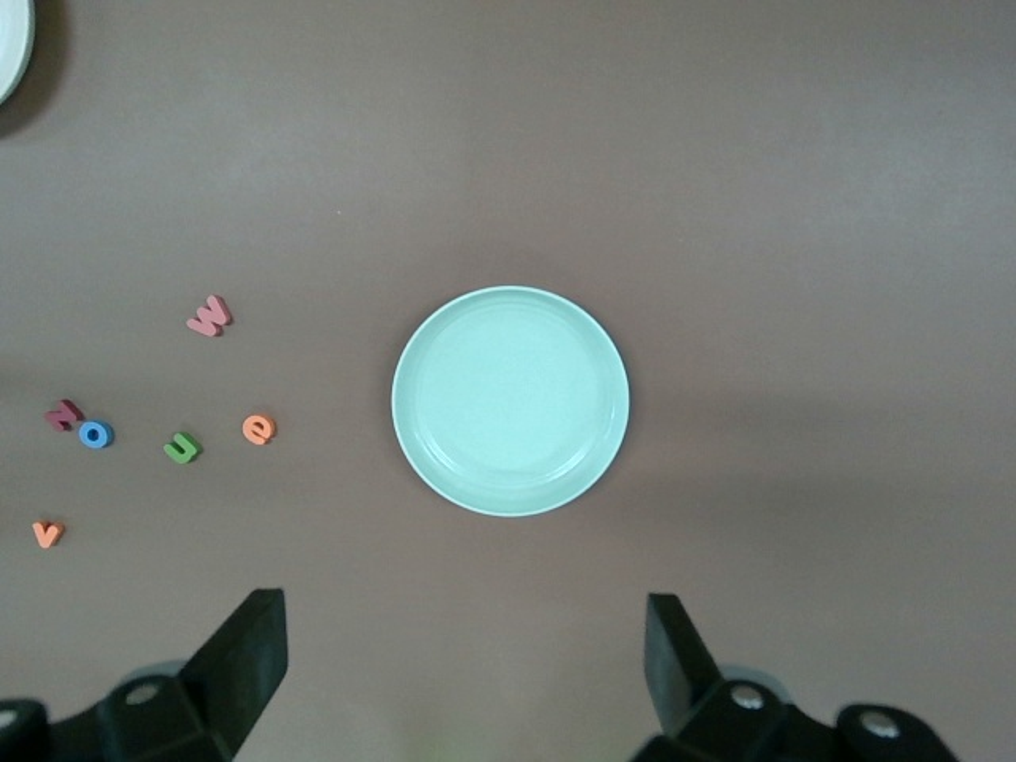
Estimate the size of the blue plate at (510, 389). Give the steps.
Actual span: about 20.0 cm
Edge pixels: (428, 483), (592, 319)
Apparent span = sqrt((592 - 428)^2 + (483 - 319)^2) = 232 px
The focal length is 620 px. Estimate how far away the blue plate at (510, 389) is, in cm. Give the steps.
Distance = focal length * actual span / apparent span = 620 * 20.0 / 232 = 53.4 cm
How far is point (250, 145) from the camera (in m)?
0.50
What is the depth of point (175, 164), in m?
0.50
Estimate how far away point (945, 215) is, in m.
0.50
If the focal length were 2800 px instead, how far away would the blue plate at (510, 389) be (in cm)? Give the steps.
Distance = focal length * actual span / apparent span = 2800 * 20.0 / 232 = 241.4 cm
